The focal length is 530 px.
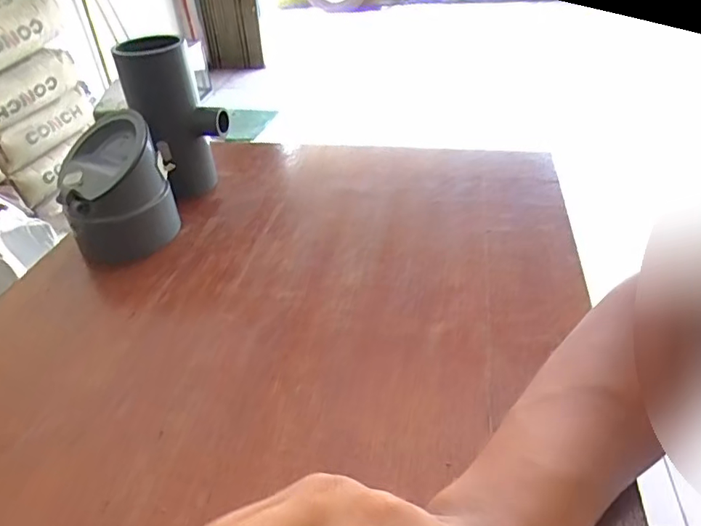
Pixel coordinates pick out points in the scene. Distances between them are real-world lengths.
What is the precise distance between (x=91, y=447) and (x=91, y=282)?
0.609 feet

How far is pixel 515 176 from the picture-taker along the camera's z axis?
1.861 feet

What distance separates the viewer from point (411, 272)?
44.3cm

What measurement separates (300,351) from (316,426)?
69 millimetres

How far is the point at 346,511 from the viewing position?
0.154 metres

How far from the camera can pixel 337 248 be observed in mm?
479

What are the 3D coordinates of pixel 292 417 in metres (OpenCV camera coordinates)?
(-0.037, 0.097, 0.334)

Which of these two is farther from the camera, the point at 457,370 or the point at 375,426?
the point at 457,370

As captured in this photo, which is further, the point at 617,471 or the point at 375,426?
the point at 375,426

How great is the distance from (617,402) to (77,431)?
31.5 centimetres

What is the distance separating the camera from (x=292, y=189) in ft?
1.828

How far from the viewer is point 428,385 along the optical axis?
349 millimetres

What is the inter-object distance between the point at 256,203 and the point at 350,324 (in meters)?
0.212

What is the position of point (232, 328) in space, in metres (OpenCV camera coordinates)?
(-0.091, 0.050, 0.408)

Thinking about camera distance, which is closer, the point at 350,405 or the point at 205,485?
the point at 205,485

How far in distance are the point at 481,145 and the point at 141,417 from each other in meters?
0.461

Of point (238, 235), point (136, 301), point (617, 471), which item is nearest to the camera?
point (617, 471)

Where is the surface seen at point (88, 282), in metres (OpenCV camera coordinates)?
(-0.230, 0.018, 0.467)

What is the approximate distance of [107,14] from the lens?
7.842ft

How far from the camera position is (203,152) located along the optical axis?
0.569m

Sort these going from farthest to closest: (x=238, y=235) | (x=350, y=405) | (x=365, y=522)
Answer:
(x=238, y=235) → (x=350, y=405) → (x=365, y=522)

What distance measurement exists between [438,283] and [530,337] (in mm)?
86

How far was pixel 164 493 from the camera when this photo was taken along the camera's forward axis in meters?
0.297
